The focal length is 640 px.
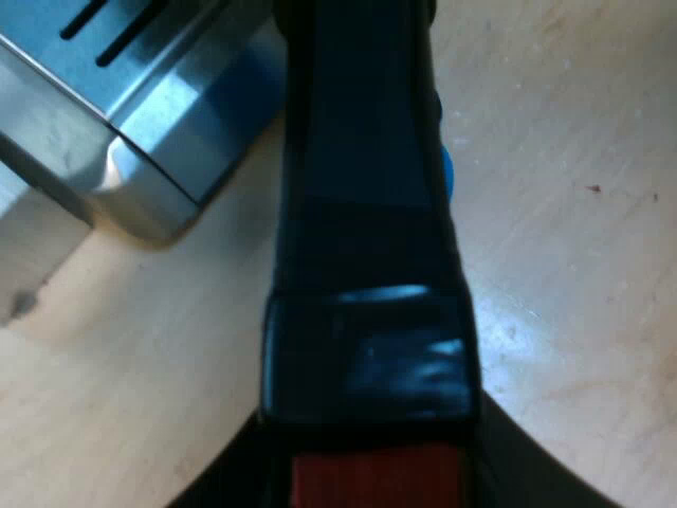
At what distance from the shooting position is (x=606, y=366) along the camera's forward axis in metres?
0.239

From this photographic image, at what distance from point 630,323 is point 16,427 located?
9.10 inches

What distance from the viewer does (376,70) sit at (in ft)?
0.286

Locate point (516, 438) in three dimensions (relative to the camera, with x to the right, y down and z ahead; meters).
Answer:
(0.023, 0.023, 0.088)

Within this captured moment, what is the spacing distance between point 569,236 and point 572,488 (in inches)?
7.39

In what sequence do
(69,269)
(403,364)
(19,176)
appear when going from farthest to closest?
(69,269) → (19,176) → (403,364)

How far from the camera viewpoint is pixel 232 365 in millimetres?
241

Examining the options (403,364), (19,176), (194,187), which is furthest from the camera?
(194,187)

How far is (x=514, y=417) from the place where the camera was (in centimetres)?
23.6

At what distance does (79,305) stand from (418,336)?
0.203 meters

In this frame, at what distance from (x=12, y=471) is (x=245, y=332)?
0.097 metres

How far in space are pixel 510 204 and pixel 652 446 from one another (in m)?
0.102

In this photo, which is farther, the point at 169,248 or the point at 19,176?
the point at 169,248

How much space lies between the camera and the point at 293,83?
8.9 cm

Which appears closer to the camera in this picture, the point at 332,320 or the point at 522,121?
the point at 332,320

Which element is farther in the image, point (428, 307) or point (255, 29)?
point (255, 29)

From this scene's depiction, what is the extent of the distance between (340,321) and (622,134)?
221mm

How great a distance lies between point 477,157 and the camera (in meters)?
0.257

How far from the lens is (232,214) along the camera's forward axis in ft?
0.831

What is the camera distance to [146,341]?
0.244 m

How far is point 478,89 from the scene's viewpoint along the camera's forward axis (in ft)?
0.863

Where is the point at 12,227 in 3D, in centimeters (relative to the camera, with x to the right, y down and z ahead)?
(-10.8, -1.4, 20.9)

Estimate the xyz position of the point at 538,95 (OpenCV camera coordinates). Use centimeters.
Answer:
(7.8, -7.1, 26.2)
